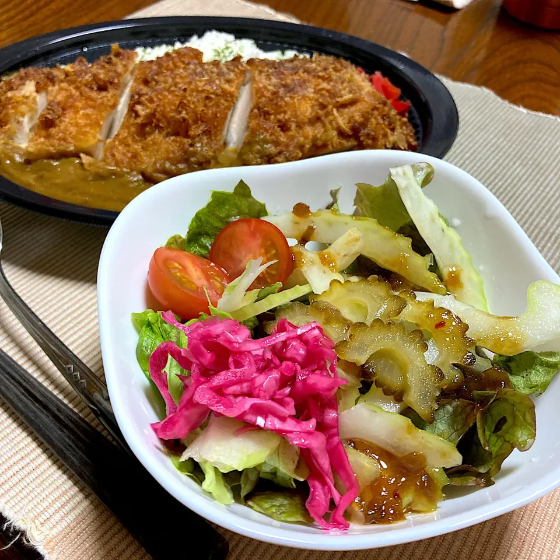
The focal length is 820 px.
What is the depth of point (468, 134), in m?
0.391
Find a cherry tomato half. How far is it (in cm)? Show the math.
Pixel: (252, 248)
Edge pixels: (215, 238), (291, 262)
Size in pixels = sqrt((291 - 215)**2 + (262 - 238)**2) = 80 px
True size ~ 2.5 cm
Distance from the camera = focal length * true size / size in pixels = 820 * 2.5 / 80 = 25.6 cm
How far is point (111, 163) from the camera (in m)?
0.322
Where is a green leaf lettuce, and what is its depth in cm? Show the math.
Pixel: (217, 219)
Edge pixels: (172, 247), (251, 195)
Size in pixels = sqrt((251 - 172)**2 + (247 - 195)**2) = 95 px
True size ~ 3.1 cm
Distance from the camera = focal length * true size / size in pixels = 820 * 3.1 / 95 = 26.8 cm
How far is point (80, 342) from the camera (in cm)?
27.7
